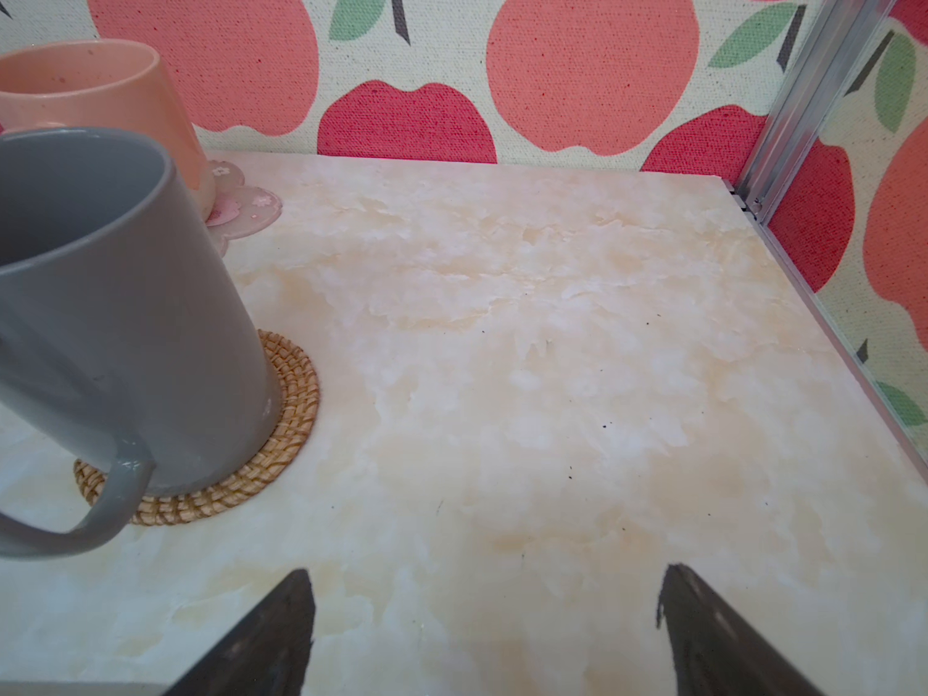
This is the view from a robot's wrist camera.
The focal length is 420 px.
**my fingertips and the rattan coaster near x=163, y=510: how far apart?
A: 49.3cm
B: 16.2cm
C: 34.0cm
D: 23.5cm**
B

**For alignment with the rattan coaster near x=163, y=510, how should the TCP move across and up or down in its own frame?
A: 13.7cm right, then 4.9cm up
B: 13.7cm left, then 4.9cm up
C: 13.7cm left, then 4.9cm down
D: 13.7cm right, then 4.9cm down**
C

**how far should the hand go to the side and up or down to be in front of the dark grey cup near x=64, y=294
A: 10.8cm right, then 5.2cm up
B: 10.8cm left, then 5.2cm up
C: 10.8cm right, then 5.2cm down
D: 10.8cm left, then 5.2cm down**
B

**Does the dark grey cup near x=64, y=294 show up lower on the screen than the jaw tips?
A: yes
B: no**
B

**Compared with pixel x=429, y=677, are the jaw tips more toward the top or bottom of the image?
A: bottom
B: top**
B

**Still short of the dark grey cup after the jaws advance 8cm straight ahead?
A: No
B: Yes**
A

